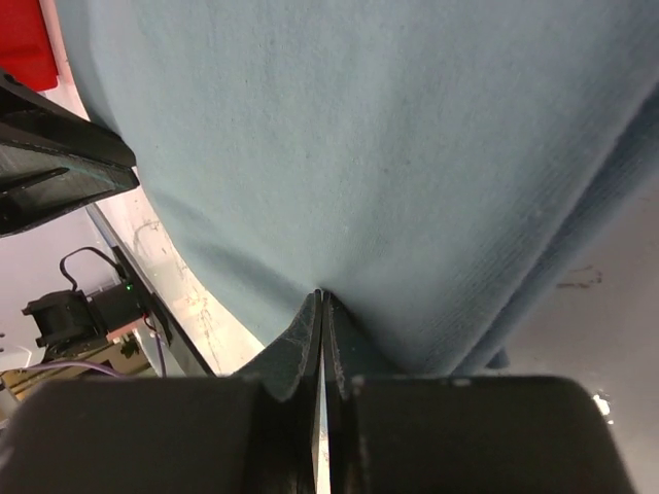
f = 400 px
pixel <248, 349> depth (mm) ... 299
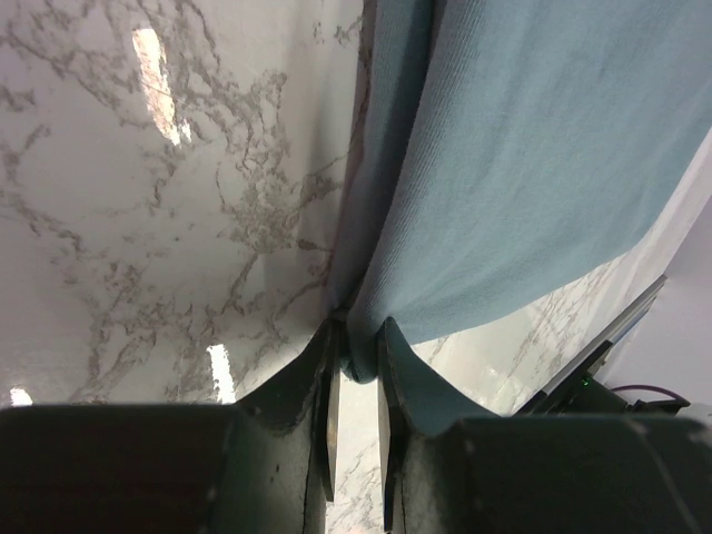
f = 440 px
pixel <132, 359> depth (mm) ... 106
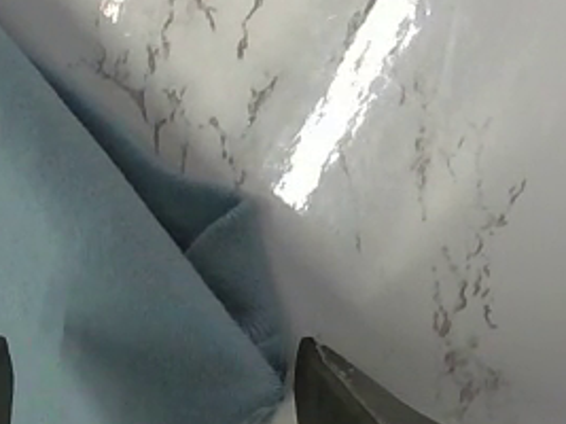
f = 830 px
pixel <143, 119> depth (mm) ... 165
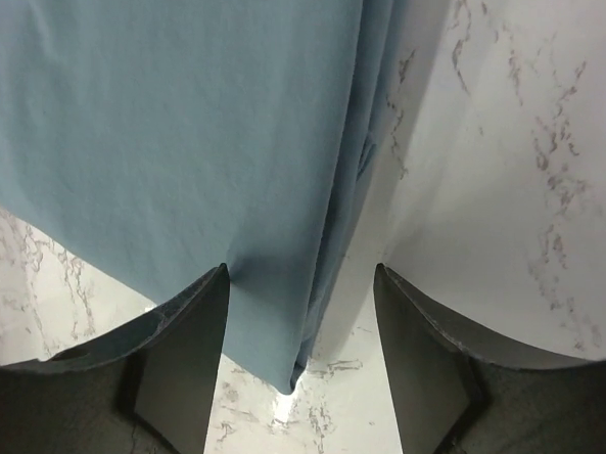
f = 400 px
pixel <346, 317> depth (mm) ... 168
